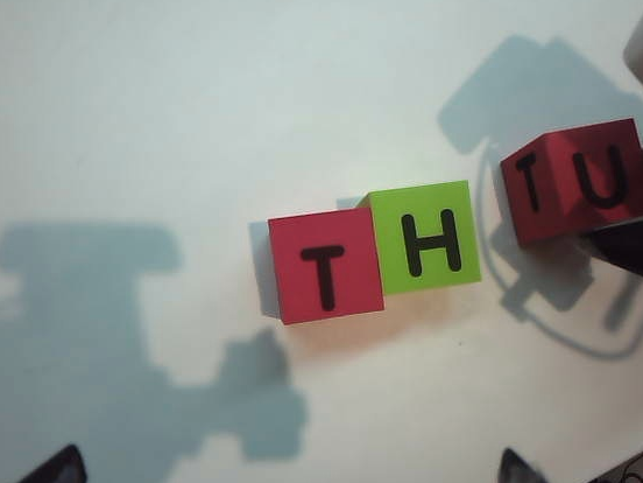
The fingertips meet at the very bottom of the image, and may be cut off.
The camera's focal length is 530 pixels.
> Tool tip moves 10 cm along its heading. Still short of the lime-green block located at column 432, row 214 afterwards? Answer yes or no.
Yes
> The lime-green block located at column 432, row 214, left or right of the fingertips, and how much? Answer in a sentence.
Laterally, the lime-green block located at column 432, row 214 lies away from the gripper tips by 5 cm to the right.
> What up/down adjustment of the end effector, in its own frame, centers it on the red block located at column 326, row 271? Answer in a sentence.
The up/down move of the end effector in its own frame that lines it up with the red block located at column 326, row 271 is 5 cm down.
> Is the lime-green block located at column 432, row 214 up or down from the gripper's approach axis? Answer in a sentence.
In the gripper's frame, pointing straight at the lime-green block located at column 432, row 214 requires the gripper to move down.
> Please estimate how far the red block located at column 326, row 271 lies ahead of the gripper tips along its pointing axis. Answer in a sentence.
To be level with the red block located at column 326, row 271, the gripper must still advance 15 cm.
